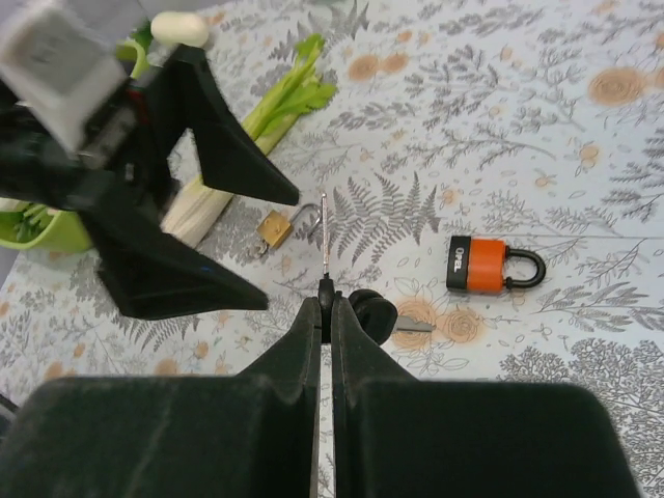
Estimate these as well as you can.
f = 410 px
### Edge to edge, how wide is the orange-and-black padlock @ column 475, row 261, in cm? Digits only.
4.1

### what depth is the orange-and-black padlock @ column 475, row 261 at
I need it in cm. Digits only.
32.0

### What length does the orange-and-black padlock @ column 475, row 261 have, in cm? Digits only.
7.1

